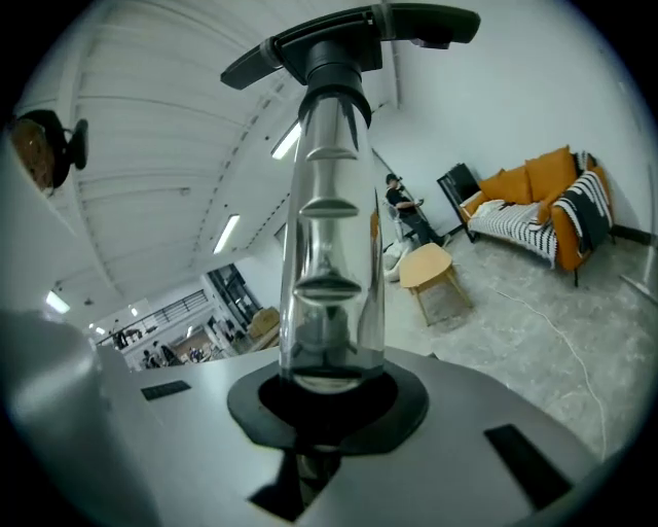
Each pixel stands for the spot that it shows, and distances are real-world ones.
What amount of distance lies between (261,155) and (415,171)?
276.4cm

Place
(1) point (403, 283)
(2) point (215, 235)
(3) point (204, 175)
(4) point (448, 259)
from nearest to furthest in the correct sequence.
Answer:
(4) point (448, 259) < (1) point (403, 283) < (3) point (204, 175) < (2) point (215, 235)

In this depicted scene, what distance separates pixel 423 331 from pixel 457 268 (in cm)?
102.7

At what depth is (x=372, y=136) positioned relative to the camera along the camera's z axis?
2625 mm

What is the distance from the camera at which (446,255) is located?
116.8 cm

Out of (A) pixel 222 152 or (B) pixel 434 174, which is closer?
(A) pixel 222 152

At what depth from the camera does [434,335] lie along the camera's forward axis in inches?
42.40

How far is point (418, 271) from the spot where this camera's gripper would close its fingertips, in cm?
144.9

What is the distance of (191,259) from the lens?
9.537ft

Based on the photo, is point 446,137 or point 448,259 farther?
point 446,137

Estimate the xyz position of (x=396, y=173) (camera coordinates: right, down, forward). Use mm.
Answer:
(1311, -1801, 2722)

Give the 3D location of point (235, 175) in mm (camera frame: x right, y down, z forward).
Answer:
(-1312, -1221, 1794)

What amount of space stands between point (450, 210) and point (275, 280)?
501.0cm

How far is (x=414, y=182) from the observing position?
8.625ft

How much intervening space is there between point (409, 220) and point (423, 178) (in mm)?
1049

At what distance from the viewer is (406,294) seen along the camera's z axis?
200.1cm

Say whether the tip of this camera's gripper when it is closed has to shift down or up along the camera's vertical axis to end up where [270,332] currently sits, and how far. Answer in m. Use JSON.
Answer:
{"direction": "down", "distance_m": 1.894}

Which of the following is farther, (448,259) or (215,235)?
(215,235)

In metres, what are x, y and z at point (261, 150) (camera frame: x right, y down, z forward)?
(-1.015, -1.660, 1.886)

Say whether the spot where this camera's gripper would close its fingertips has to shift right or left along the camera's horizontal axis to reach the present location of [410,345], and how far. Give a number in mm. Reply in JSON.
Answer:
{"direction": "right", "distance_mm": 698}

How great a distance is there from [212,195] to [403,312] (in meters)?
3.166

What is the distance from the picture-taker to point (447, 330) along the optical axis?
1.012 metres

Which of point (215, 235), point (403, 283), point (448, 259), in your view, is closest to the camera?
point (448, 259)

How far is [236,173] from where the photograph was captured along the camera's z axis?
5.748 feet

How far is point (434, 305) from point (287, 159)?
3.113 metres

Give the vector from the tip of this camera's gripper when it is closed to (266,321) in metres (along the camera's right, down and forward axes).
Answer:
(-2.007, 1.779, 4.437)

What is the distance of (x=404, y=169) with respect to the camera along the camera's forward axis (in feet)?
8.603
